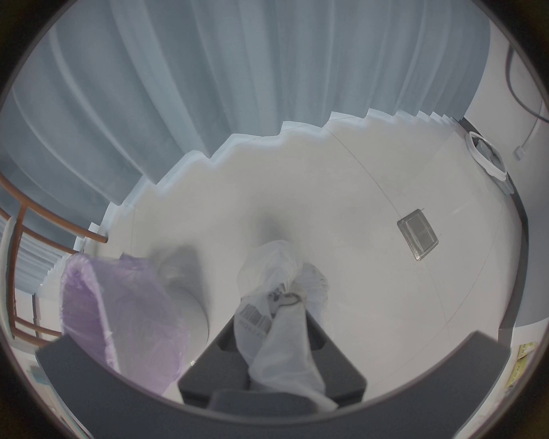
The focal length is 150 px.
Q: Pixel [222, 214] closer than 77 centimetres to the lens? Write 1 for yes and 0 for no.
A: 1
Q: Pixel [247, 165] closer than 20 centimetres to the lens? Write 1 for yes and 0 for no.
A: 0
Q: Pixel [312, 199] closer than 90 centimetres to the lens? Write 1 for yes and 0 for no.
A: 1
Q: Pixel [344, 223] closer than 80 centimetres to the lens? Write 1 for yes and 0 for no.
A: 1
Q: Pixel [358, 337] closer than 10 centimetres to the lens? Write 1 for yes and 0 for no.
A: 0
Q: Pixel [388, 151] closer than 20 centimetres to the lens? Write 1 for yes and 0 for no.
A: 0
